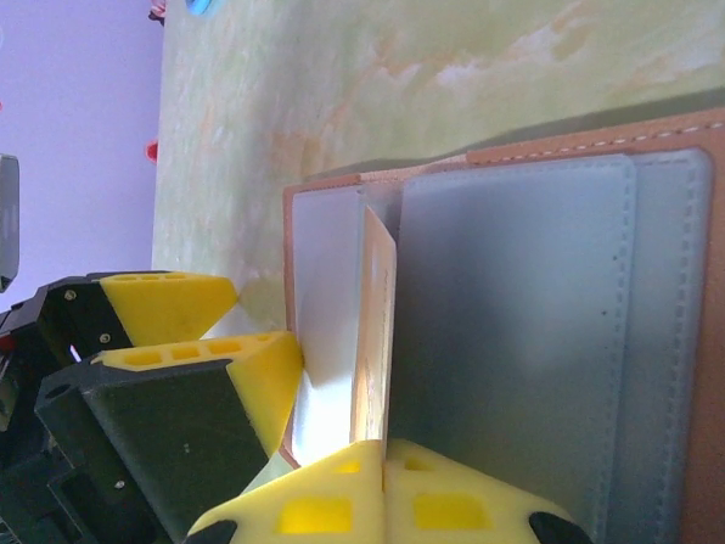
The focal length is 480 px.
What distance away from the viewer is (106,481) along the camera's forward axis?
126 mm

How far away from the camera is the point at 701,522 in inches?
2.44

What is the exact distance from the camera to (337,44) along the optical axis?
16.5cm

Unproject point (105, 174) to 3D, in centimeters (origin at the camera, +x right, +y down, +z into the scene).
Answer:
(-32.1, -12.1, 59.6)

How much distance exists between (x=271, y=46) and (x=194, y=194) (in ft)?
0.569

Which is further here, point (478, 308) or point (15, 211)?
point (15, 211)

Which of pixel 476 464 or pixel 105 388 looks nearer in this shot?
pixel 476 464

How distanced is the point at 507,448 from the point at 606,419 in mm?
22

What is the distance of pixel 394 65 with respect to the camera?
0.133 metres

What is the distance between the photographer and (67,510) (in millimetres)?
123

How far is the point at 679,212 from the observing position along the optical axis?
0.066 metres

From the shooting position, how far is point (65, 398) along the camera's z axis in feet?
0.393

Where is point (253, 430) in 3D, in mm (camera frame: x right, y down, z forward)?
(-32, 47, 141)

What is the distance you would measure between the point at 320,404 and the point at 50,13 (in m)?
0.629

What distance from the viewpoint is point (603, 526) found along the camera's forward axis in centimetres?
7.2

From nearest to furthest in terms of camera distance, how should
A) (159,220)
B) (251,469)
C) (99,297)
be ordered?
(251,469)
(99,297)
(159,220)

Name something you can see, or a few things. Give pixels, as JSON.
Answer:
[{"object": "tan card", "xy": [376, 314]}]

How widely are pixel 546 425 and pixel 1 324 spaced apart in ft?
0.678
